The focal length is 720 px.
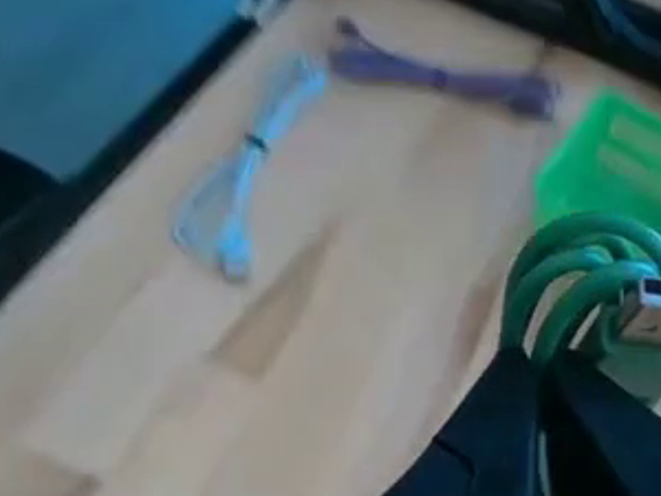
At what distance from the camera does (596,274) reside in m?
0.099

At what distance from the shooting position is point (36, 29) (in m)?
1.717

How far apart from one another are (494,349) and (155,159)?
0.231m

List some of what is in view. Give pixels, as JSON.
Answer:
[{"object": "coiled green USB cable", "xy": [580, 283]}]

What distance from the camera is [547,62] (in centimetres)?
53.4

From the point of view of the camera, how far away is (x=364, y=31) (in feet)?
1.764

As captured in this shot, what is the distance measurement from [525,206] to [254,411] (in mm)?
212

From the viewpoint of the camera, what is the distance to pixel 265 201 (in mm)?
442

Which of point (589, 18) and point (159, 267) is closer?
point (159, 267)

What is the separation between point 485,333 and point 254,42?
0.880 feet

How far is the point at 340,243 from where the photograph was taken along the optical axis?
1.403ft

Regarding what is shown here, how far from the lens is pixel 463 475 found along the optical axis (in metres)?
0.065

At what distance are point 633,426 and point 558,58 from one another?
1.693 feet

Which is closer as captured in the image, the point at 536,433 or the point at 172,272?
the point at 536,433

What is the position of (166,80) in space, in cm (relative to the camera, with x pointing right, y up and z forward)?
(-10.2, 10.8, 49.4)

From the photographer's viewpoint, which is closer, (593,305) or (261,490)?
(593,305)

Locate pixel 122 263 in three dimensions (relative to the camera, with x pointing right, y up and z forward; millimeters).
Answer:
(-108, -8, 413)

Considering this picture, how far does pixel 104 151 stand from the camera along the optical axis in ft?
1.497
